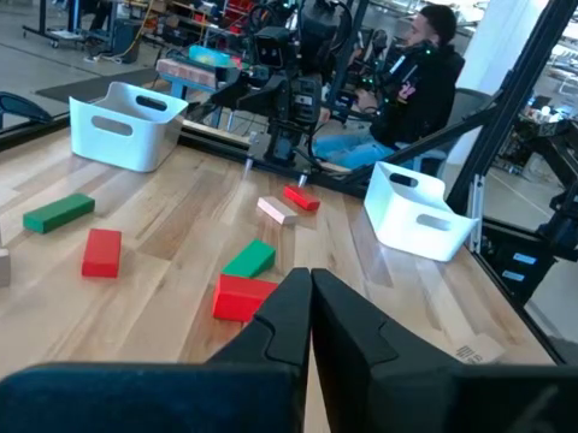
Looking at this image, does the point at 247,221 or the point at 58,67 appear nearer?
the point at 247,221

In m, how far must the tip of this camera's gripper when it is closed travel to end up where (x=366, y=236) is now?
0.522

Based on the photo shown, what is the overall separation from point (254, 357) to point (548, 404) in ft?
0.125

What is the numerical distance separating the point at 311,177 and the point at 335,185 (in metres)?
0.051

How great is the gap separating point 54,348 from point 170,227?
21.1 centimetres

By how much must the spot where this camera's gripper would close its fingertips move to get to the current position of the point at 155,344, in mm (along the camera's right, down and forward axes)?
(-114, 82, 197)

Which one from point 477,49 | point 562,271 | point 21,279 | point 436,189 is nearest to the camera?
point 21,279

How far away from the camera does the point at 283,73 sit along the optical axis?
557 millimetres

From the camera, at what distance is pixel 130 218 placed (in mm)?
461

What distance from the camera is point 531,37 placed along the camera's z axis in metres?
0.643

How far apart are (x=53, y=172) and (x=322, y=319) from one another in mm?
528

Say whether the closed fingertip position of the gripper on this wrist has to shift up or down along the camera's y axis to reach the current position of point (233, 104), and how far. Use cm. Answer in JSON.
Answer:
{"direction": "up", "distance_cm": 17.9}

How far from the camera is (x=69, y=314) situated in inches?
12.07

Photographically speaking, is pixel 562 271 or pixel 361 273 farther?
pixel 562 271

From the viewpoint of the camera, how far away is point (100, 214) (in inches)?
17.66

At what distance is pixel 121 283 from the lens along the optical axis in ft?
1.168

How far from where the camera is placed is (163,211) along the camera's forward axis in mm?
498

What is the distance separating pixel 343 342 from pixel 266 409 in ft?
0.127

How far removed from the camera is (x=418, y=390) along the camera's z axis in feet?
0.142

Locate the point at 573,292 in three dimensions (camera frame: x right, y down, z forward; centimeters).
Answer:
(194.7, 52.4, 267.8)

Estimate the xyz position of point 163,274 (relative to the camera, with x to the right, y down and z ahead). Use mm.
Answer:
(-126, 58, 387)

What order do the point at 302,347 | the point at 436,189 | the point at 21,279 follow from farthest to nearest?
the point at 436,189
the point at 21,279
the point at 302,347

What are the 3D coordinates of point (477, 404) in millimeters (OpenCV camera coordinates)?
(17, 17, 36)

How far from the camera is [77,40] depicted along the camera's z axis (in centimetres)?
497.4

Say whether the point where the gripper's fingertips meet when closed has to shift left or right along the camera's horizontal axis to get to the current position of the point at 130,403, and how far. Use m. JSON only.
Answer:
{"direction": "left", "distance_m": 0.022}

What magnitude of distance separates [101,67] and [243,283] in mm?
5227

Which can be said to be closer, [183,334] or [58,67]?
[183,334]
